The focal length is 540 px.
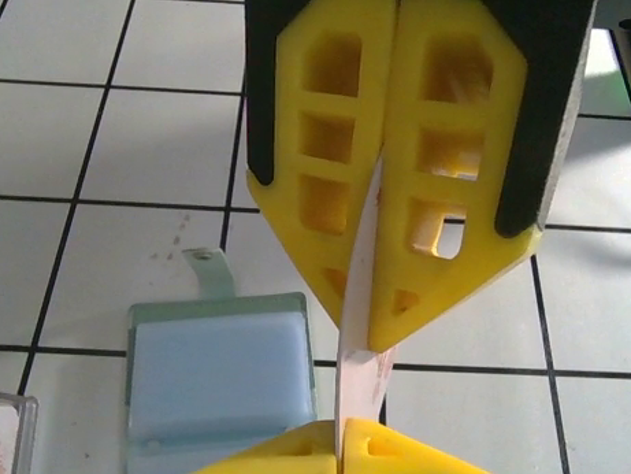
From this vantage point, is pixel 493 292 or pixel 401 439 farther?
pixel 493 292

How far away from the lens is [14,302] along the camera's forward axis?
0.321 metres

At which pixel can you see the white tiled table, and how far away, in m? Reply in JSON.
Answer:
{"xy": [2, 144], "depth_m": 0.376}

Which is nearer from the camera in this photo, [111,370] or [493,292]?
[111,370]

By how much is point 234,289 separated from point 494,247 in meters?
0.258

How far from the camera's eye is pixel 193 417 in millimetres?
282

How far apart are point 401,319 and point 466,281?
14 millimetres

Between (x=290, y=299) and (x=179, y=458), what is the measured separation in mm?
106

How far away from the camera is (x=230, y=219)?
0.354 m

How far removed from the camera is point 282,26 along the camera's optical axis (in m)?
0.089

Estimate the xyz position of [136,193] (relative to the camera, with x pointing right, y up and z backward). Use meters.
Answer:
(-0.118, 0.028, -0.360)

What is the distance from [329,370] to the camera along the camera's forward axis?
309mm

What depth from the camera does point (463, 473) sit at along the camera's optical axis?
2.80 inches

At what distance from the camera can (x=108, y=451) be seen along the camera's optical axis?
0.928 ft

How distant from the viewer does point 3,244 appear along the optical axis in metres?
0.339

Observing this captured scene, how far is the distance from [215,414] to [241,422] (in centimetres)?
1.4

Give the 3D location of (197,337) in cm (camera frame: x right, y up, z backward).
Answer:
(-6.6, -5.7, -30.3)

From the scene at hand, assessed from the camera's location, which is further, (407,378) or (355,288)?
(407,378)

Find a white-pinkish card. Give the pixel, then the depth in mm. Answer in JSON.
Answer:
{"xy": [359, 367], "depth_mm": 95}
